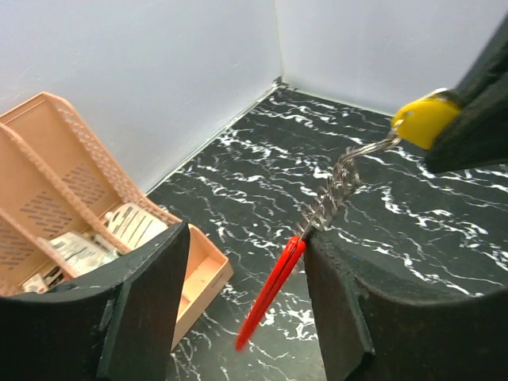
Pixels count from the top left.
Lateral offset direction of the small yellowish key at pixel (425, 117) relative to the TCP: left or right? Answer: Right.
Would the hand remain short of the small yellowish key at pixel (425, 117) following a 4.7 cm forward move along its axis? Answer yes or no. Answer: No.
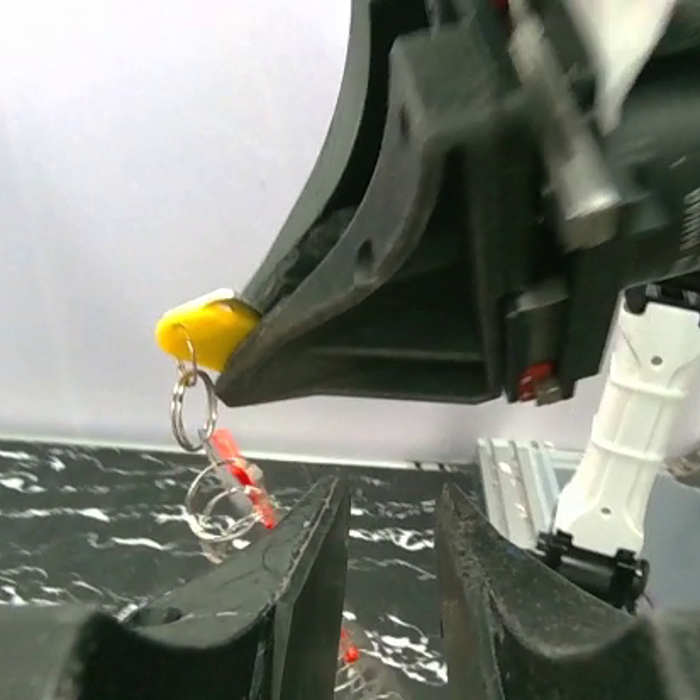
Lateral offset direction of the small yellowish key at pixel (202, 331) relative to the TCP: left or right? Answer: Left.
Would the hand remain short of the small yellowish key at pixel (202, 331) following a 2 cm forward move along its axis? Answer yes or no. Answer: Yes.
